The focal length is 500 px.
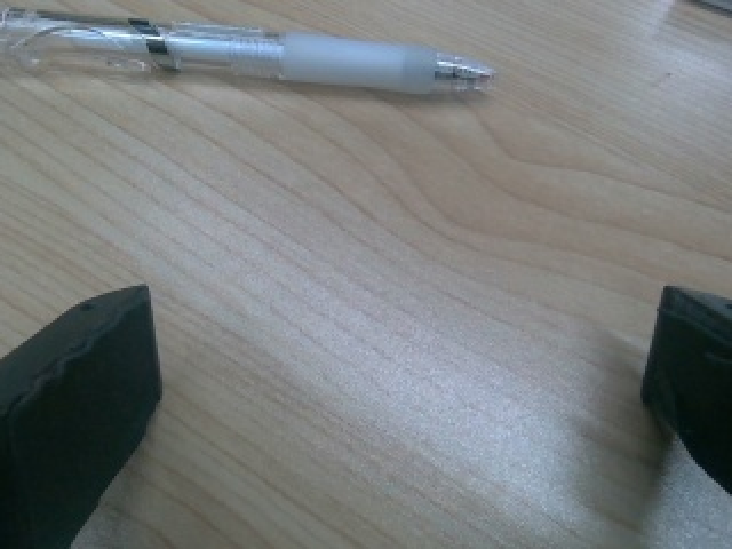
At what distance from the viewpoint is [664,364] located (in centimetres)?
8.0

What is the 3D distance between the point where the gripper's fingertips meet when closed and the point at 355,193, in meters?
0.03

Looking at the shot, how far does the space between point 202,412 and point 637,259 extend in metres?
0.10

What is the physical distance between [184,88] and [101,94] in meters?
0.02

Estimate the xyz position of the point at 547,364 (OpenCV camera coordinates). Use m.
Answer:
(0.036, 0.018, 0.100)

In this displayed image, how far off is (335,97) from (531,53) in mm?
57

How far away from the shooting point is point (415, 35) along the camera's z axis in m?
0.14

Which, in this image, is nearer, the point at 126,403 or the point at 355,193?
the point at 126,403

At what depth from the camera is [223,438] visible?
0.304 feet

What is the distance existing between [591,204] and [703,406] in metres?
0.06

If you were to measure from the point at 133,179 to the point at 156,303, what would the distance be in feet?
0.11

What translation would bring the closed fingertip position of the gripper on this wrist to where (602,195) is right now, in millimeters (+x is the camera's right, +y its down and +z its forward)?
(50, -25, 6)

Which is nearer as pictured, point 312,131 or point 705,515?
point 705,515

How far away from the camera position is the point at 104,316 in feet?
0.23

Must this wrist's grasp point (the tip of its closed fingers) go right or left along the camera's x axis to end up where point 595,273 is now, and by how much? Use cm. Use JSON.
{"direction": "right", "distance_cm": 4.4}

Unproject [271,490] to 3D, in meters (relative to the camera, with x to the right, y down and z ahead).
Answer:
(-0.017, 0.039, 0.089)

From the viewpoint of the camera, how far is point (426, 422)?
3.72 inches

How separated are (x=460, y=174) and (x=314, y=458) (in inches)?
2.85

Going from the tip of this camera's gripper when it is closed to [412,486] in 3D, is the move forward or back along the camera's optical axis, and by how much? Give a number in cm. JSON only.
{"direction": "back", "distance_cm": 2.3}

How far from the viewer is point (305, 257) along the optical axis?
0.11 metres

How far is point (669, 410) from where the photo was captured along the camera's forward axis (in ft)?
0.27

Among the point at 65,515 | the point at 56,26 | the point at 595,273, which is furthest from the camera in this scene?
the point at 56,26

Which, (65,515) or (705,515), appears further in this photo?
(705,515)

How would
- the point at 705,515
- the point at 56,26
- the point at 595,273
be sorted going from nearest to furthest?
the point at 705,515 < the point at 595,273 < the point at 56,26

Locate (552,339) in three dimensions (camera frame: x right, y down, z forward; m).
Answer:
(0.038, 0.013, 0.102)

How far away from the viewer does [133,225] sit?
11.3 cm

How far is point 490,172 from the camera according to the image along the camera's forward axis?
0.12m
